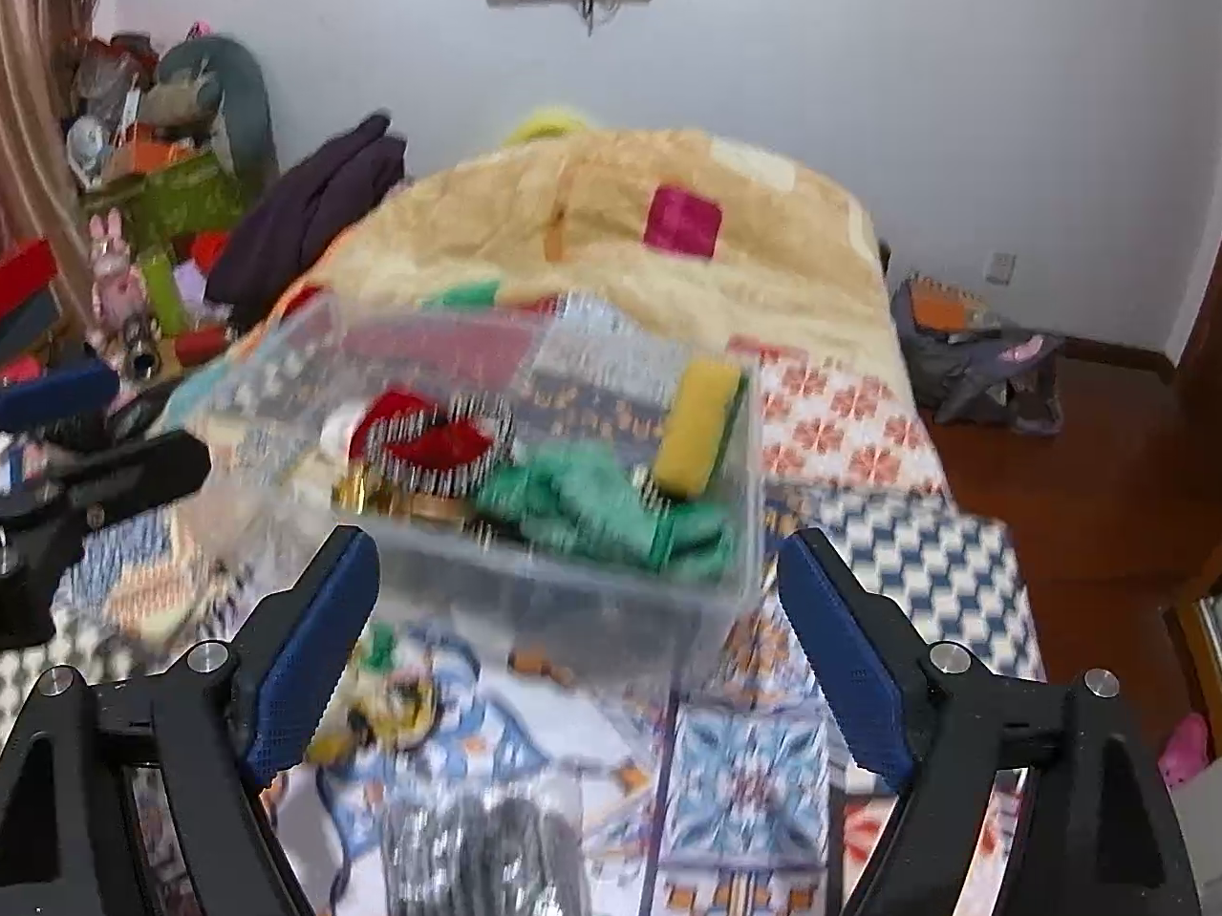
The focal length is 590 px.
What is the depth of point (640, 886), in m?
0.147
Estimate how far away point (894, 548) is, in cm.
27.3
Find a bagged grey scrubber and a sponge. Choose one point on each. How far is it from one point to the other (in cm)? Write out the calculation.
Bagged grey scrubber: pixel (487, 880), depth ~ 13.8 cm
Sponge: pixel (695, 431), depth ~ 26.8 cm
Offset in the image plane ~ 16.0 cm
Depth offset = 26.8 - 13.8 = 13.0 cm
Total distance = sqrt(offset in the image plane**2 + depth offset**2) = sqrt(16.0**2 + 13.0**2) = 20.6 cm
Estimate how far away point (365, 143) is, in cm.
92.3
